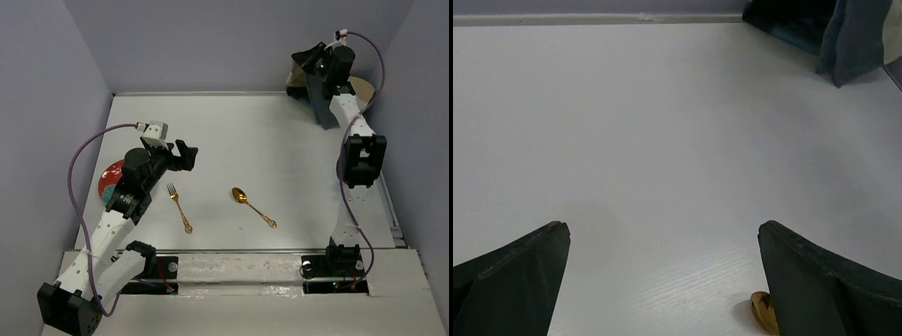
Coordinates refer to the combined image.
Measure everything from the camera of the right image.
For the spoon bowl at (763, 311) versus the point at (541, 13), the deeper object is the point at (541, 13).
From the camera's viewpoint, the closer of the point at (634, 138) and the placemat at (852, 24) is the point at (634, 138).
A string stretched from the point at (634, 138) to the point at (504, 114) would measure 0.167 m.
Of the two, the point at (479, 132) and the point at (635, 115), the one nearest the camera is the point at (479, 132).
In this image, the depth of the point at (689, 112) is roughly 0.528 m.
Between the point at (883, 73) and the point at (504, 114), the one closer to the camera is the point at (504, 114).
